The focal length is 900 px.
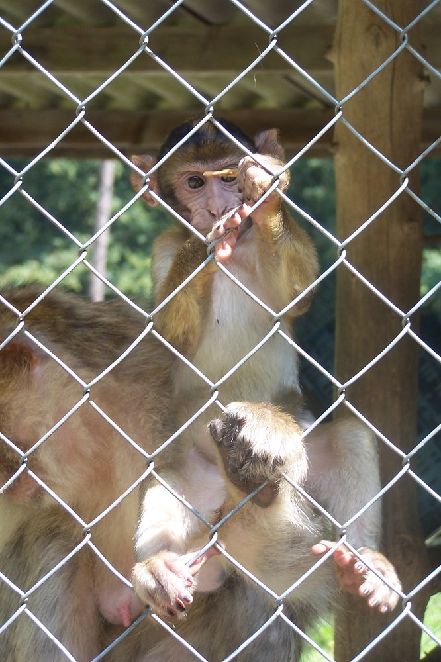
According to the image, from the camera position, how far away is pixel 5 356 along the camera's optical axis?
3320mm

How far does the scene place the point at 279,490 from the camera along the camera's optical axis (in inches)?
106

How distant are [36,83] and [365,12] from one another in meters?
2.22

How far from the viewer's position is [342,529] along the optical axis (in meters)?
2.40

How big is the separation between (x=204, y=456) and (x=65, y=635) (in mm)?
842

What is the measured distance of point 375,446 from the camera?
3.07 m

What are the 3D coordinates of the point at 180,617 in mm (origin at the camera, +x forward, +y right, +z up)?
(2502, -111, -796)

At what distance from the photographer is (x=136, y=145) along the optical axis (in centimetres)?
506

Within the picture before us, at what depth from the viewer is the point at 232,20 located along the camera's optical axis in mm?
4355

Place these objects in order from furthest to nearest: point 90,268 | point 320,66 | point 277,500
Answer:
point 320,66 > point 277,500 > point 90,268

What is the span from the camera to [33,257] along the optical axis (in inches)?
546

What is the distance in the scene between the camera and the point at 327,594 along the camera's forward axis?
10.5 ft

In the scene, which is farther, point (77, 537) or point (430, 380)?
point (430, 380)

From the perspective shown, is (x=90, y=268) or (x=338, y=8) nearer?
(x=90, y=268)

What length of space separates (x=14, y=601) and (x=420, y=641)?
5.51 ft

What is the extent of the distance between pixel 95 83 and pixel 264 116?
1.03 meters

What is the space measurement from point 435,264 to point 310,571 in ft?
31.7

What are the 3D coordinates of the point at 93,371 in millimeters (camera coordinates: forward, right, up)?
(3451, -485, -153)

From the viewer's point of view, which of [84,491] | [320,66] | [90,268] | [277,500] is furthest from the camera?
[320,66]

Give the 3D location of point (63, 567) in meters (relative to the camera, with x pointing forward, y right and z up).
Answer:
(3.43, -0.59, -0.90)

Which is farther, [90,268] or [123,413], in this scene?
[123,413]

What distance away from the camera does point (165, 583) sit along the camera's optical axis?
8.17 ft

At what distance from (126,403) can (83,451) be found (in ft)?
0.81
